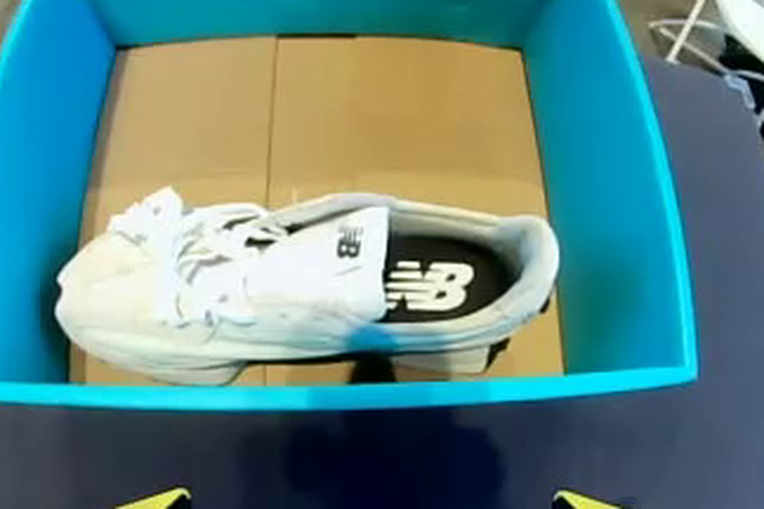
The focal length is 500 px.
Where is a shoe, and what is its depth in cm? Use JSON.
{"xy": [298, 291], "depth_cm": 21.7}
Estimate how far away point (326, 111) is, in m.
0.351
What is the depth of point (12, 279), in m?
0.234
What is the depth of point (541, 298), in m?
0.230
